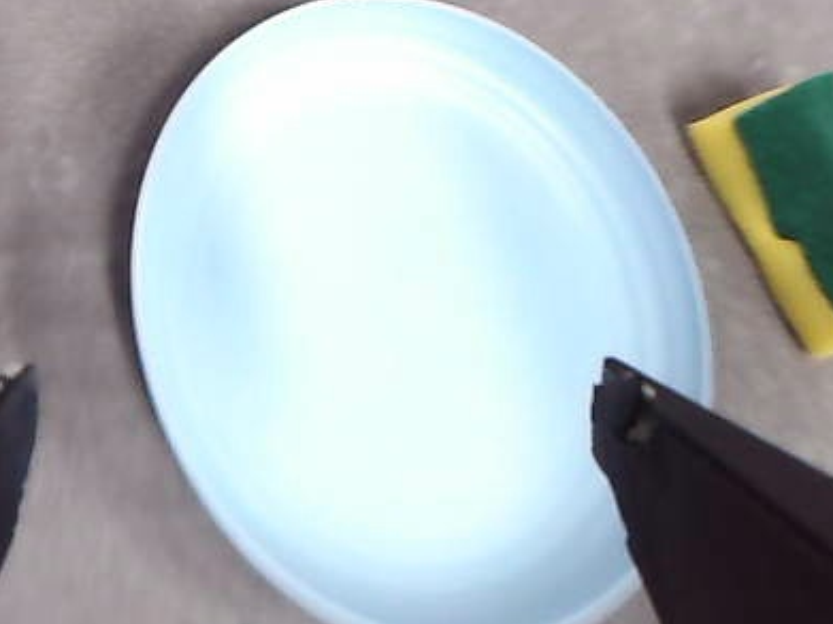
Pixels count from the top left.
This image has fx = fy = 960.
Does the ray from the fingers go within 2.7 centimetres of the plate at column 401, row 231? no
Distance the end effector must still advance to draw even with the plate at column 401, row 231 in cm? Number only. 18
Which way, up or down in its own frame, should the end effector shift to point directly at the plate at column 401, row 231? down
